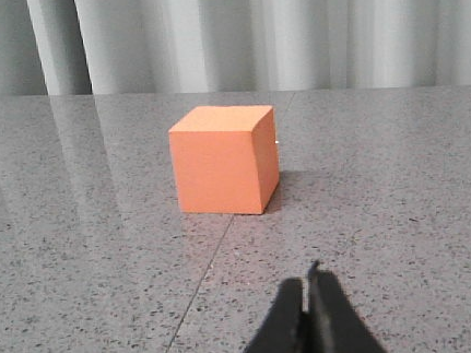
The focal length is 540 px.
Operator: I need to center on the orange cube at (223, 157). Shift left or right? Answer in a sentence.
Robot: Measured against the claw, the orange cube at (223, 157) lies left.
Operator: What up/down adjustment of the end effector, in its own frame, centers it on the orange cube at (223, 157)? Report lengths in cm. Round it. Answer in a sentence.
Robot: The gripper's vertical error to the orange cube at (223, 157), expressed in its own frame, is 5 cm down.
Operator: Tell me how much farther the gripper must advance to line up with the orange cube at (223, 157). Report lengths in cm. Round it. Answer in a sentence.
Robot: Measured along the approach axis, the fingertips are short of the orange cube at (223, 157) by 25 cm.
